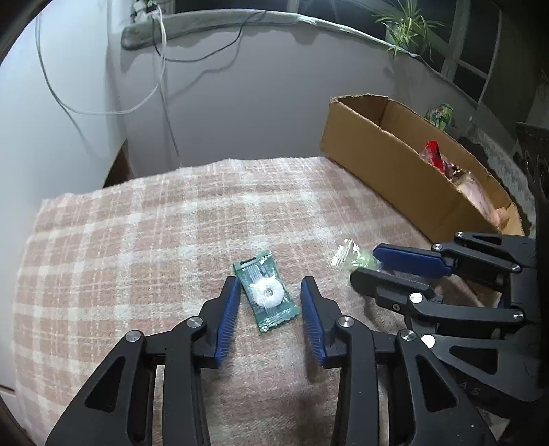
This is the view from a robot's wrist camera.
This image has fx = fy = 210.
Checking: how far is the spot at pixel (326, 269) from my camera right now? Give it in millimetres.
The depth is 136 mm.
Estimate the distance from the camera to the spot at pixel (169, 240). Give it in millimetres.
Roughly 135 mm.
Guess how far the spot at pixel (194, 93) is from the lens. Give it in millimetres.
437 mm.
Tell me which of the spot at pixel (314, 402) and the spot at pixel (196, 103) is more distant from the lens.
The spot at pixel (196, 103).
